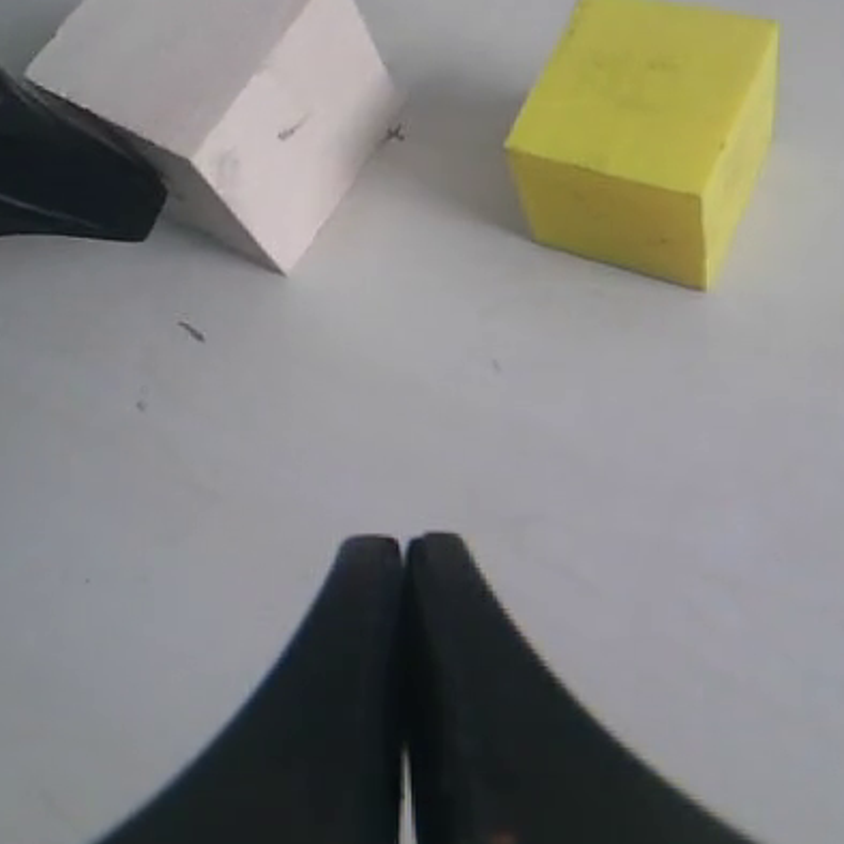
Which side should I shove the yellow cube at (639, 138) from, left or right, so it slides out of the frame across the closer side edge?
Left.
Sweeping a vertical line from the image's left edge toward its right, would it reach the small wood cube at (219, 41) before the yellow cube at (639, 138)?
Yes.
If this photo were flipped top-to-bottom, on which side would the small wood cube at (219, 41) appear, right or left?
Left.
